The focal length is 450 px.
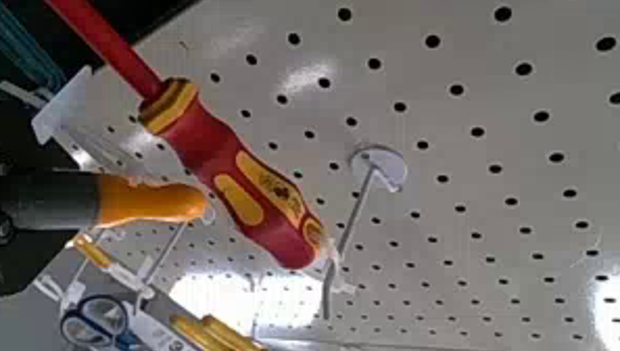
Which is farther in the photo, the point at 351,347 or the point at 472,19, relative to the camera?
the point at 351,347

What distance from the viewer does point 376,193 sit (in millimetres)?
299

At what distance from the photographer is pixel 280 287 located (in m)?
0.45

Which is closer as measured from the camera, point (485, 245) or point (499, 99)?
point (499, 99)

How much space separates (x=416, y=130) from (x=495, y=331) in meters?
0.24

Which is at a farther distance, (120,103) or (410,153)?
(120,103)

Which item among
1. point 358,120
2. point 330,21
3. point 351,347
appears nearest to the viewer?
point 330,21

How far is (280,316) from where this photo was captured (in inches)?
20.08

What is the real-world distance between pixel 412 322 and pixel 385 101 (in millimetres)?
265

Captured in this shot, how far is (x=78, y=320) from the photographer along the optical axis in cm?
44.8

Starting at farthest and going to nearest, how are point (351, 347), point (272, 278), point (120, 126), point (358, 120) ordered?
1. point (351, 347)
2. point (272, 278)
3. point (120, 126)
4. point (358, 120)

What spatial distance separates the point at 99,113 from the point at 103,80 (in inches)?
1.44

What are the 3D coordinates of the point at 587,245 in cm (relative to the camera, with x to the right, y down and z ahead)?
(16.4, 4.2, 28.4)

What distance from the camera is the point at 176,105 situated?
0.15 meters

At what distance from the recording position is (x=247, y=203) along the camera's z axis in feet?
0.57

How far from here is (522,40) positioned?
0.20 m

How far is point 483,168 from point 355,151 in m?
0.07

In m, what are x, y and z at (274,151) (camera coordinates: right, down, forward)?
(-0.024, -0.015, 0.294)

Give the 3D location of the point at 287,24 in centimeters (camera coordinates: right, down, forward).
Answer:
(-1.2, -7.3, 22.1)

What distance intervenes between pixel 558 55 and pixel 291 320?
1.312 ft

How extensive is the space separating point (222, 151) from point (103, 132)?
208 mm

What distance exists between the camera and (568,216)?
10.61 inches

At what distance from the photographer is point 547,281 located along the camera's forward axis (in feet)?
1.06
